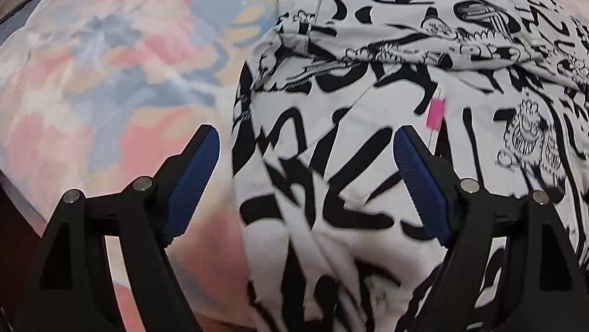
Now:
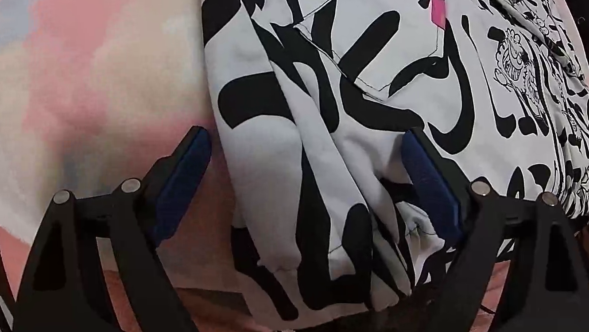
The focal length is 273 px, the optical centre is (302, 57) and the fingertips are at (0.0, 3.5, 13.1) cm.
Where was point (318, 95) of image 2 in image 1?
[304, 207]
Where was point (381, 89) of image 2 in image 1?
[361, 198]
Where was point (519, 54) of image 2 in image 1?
[534, 124]
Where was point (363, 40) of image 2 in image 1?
[354, 159]
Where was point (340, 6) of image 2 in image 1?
[339, 132]
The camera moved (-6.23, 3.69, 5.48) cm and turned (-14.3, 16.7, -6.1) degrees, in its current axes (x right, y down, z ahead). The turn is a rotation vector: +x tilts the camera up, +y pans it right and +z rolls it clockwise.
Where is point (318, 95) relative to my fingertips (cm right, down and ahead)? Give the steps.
In image 1: (304, 207)
Lens distortion: significant, but it mostly cancels in the depth
Without the rotation = (304, 207) rotated by (14.3, -16.7, 6.1) degrees = (214, 127)
Disparity in x = 214 - 318 = -104 px
Pixels from centre = 214 - 302 = -88 px
Depth = (focal length * move right - pixels from centre * move ahead) / disparity = (273 * (-6.23) - (-88) * 5.48) / (-104) = (-1700.79 - (-482.24)) / (-104) = -1218.55 / (-104) = 11.7 cm
Right of the camera = (x - centre x) * depth / focal length = (318 - 302) * 11.7 / 273 = 0.7 cm
Down from the camera = (y - centre y) * depth / focal length = (95 - 57) * 11.7 / 273 = 1.6 cm
From the fingertips = (right, down, depth) - fingertips = (0.7, 1.6, 11.7) - (0.0, 3.5, 13.1) = (0.7, -1.9, -1.4) cm
Between the fingers? no
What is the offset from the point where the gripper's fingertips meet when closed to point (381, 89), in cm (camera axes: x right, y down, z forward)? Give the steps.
In image 1: (361, 198)
Lens distortion: significant, but it mostly cancels in the depth
Without the rotation = (361, 198) rotated by (14.3, -16.7, 6.1) degrees = (268, 120)
Disparity in x = 268 - 381 = -113 px
Pixels from centre = 268 - 302 = -34 px
Depth = (focal length * move right - pixels from centre * move ahead) / disparity = (273 * (-6.23) - (-34) * 5.48) / (-113) = (-1700.79 - (-186.32)) / (-113) = -1514.47 / (-113) = 13.4 cm
Right of the camera = (x - centre x) * depth / focal length = (381 - 302) * 13.4 / 273 = 3.9 cm
Down from the camera = (y - centre y) * depth / focal length = (89 - 57) * 13.4 / 273 = 1.6 cm
From the fingertips = (right, down, depth) - fingertips = (3.9, 1.6, 13.4) - (0.0, 3.5, 13.1) = (3.9, -1.9, 0.3) cm
Between the fingers? maybe
